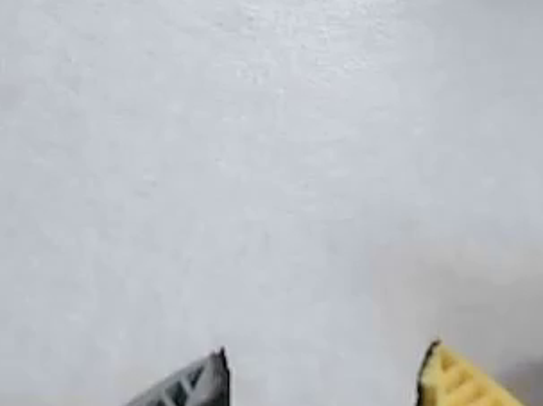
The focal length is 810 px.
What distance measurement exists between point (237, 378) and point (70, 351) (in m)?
0.058

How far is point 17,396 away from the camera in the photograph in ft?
0.866

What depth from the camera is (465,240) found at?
30.4cm

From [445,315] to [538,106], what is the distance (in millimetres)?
128

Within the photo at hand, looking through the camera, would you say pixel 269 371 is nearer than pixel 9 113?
Yes

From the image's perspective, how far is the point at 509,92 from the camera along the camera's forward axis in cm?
36.7

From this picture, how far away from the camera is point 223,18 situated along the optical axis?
418 mm

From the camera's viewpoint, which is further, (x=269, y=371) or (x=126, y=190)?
(x=126, y=190)

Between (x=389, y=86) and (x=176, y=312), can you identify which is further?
(x=389, y=86)

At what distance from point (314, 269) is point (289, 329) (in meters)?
0.029

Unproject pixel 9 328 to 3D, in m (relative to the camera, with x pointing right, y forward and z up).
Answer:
(-0.091, 0.284, -0.044)

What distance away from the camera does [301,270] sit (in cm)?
29.7

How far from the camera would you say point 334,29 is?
16.07 inches

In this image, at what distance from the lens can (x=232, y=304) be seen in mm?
287

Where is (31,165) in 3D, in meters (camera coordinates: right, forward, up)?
(-0.101, 0.344, 0.016)

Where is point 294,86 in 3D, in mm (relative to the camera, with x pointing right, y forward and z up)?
(11, 376, 54)

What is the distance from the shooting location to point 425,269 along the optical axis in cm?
29.5

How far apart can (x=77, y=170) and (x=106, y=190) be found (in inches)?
0.73

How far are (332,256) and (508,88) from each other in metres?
0.131

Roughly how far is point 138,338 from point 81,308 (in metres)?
0.026

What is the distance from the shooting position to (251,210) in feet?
1.050
